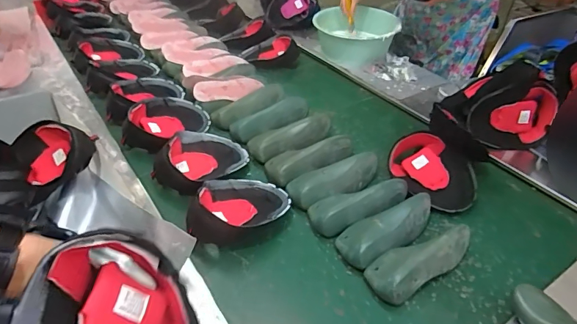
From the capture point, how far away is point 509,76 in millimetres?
1084

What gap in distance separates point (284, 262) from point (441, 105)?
734 millimetres

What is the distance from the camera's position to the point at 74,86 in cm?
136.7

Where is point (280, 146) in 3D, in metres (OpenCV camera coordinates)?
(-0.022, -0.042, 1.076)

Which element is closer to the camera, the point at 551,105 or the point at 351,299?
the point at 351,299

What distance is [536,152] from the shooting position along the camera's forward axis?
1.125 meters

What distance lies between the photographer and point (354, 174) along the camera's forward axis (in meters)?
0.959

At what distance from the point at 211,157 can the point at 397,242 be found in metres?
0.496

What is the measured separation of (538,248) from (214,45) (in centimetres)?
119.8

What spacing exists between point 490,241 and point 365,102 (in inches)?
24.73

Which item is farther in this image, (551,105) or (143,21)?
(143,21)

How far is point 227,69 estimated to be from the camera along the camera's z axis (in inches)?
53.36

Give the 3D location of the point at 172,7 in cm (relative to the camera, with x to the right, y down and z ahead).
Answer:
(-53.1, -70.6, 186.5)

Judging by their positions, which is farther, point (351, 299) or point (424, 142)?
point (424, 142)

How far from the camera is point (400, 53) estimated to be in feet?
5.438

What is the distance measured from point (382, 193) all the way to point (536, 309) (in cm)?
34.3

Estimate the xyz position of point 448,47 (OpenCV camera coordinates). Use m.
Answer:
(0.565, -0.404, 1.438)

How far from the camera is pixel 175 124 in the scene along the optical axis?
1.184 meters

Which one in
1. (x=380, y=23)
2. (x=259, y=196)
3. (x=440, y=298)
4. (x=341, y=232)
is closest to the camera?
(x=440, y=298)

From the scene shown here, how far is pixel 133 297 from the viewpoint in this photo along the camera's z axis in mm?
382

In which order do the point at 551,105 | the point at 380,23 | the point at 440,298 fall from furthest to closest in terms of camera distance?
the point at 380,23
the point at 551,105
the point at 440,298

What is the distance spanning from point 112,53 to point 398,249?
126.3 cm

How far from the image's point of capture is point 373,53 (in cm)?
143.9
